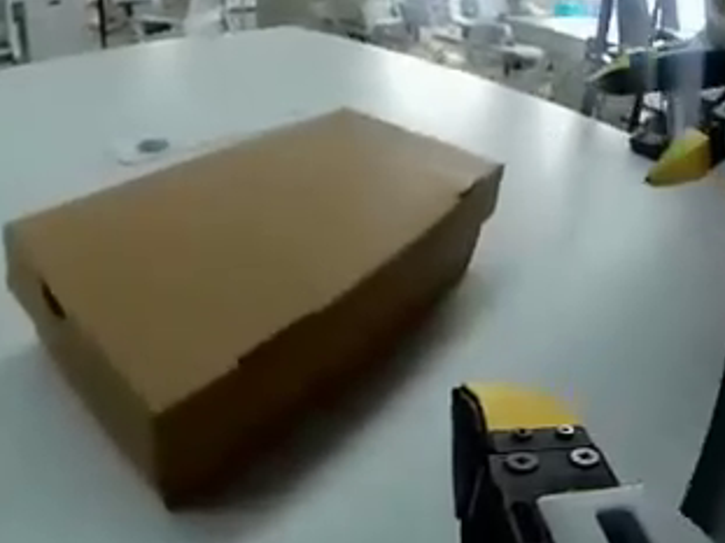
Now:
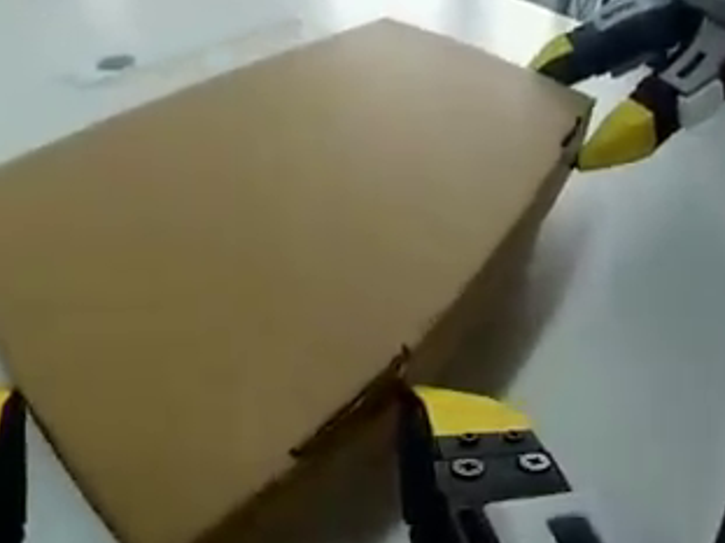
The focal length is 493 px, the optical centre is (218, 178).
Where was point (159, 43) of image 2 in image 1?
[199, 126]
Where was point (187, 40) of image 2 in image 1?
[224, 126]
